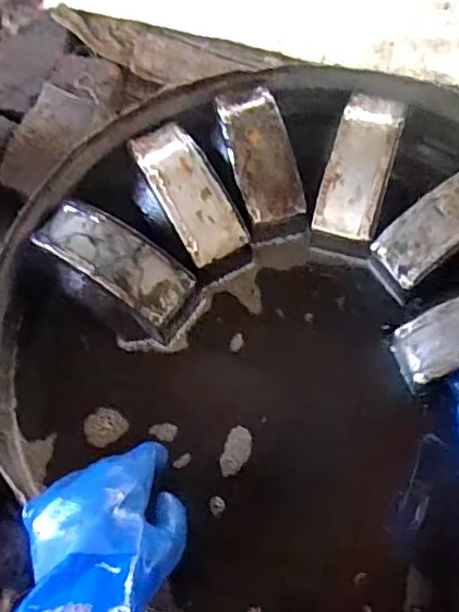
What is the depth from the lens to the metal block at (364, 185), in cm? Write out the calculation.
Edge pixels: (378, 96), (335, 251)
Physical size parallel to the image plane ~ 15.8 cm
Size in the image = sqrt((378 - 335)**2 + (251 - 96)**2) = 161 px
Focal length ~ 620 px
Distance from the camera = focal length * physical size / size in the image = 620 * 15.8 / 161 = 60.8 cm
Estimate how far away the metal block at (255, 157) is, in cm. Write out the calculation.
Edge pixels: (240, 93), (278, 223)
Physical size parallel to the image plane ~ 13.3 cm
Size in the image = sqrt((278 - 240)**2 + (223 - 93)**2) = 135 px
Distance from the camera = focal length * physical size / size in the image = 620 * 13.3 / 135 = 61.1 cm
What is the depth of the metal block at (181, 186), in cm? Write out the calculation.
Edge pixels: (152, 131), (224, 257)
Physical size parallel to the image plane ~ 14.0 cm
Size in the image = sqrt((224 - 152)**2 + (257 - 131)**2) = 145 px
Distance from the camera = focal length * physical size / size in the image = 620 * 14.0 / 145 = 59.9 cm
